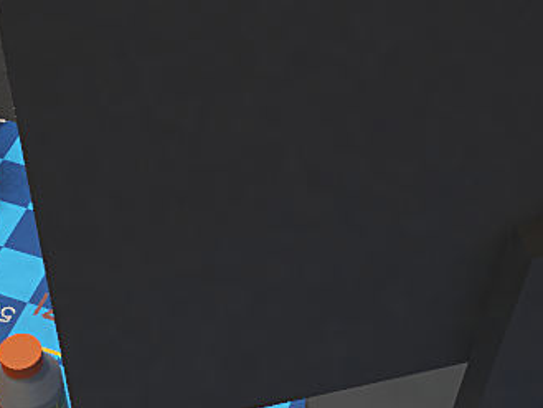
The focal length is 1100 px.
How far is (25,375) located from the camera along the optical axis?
2.457 ft

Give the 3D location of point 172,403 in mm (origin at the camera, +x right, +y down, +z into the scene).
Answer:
(-61, 123, 668)

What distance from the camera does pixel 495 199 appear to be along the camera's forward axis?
1.986 ft

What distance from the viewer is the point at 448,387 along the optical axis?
871 millimetres

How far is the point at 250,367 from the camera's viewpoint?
0.66 metres

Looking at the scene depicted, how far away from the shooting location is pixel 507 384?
715 mm

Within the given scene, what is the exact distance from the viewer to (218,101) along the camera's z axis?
0.49 m

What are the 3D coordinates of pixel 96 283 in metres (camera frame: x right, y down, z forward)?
(-0.090, 0.041, 0.561)

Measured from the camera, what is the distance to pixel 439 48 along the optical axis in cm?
50.7

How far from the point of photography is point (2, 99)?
1992 millimetres
